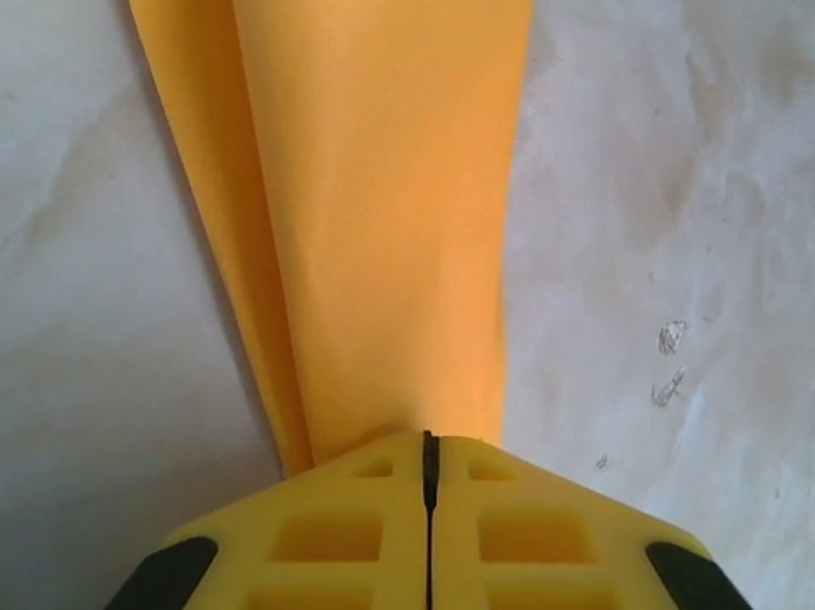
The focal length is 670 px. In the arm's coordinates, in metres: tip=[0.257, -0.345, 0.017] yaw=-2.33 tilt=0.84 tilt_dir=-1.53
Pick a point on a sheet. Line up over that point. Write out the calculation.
Sheet: at (370, 154)
Going straight down, the gripper lands at: (410, 465)
Offset right in the picture ≈ -0.012 m
Offset up in the picture ≈ 0.043 m
Picture right, in the arm's axes = (cos(yaw), sin(yaw)) = (cos(-2.33), sin(-2.33)) = (-0.688, -0.725)
Picture up, in the arm's axes = (-sin(yaw), cos(yaw)) = (0.725, -0.688)
Move = offset right × picture right + offset up × picture up = -0.012 × (-0.688, -0.725) + 0.043 × (0.725, -0.688) = (0.039, -0.021) m
New position = tip + move = (0.257, -0.345) + (0.039, -0.021) = (0.296, -0.366) m
Distance to move = √(0.039² + (-0.021)²) = 0.044 m
Lined up before moving (within 0.02 m)? 0.044 ≥ 0.02, so no
